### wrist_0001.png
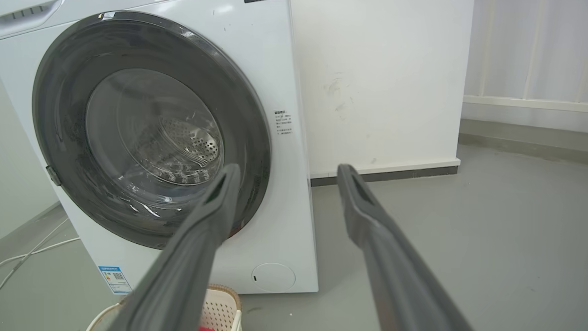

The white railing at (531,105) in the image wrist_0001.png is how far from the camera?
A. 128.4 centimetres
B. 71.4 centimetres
A
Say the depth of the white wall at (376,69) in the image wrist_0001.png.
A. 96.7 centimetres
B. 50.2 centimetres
A
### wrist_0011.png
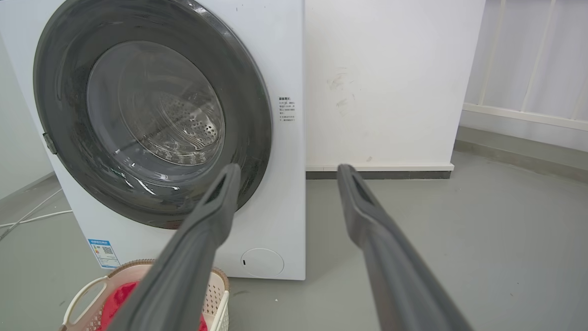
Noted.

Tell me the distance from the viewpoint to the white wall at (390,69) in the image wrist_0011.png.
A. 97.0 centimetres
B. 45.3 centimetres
A
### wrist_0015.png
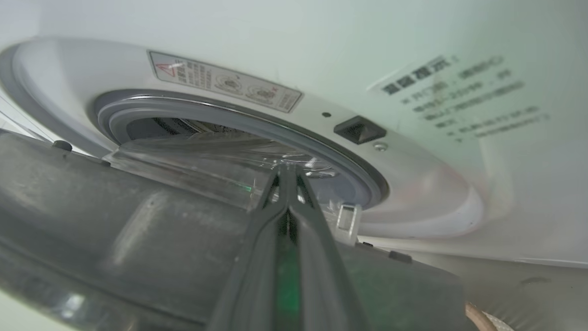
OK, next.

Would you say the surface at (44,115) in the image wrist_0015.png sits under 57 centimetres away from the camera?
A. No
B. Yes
B
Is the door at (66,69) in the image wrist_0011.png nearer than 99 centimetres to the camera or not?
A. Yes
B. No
A
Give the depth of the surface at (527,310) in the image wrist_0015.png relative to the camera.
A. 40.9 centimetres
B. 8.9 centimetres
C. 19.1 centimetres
A
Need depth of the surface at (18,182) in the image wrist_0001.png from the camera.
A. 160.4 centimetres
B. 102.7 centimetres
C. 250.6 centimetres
B
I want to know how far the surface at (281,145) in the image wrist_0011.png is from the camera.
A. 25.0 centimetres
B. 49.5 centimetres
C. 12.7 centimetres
B
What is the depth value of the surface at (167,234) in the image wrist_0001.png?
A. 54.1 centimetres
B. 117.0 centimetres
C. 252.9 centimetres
A
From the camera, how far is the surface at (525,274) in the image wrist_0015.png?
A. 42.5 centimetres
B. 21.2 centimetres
A
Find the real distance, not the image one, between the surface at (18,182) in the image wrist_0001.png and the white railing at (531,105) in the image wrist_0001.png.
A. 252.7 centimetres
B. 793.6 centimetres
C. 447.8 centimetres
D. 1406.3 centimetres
A
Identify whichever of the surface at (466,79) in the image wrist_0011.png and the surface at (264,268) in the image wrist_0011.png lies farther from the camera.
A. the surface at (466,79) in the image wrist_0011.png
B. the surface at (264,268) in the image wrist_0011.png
A
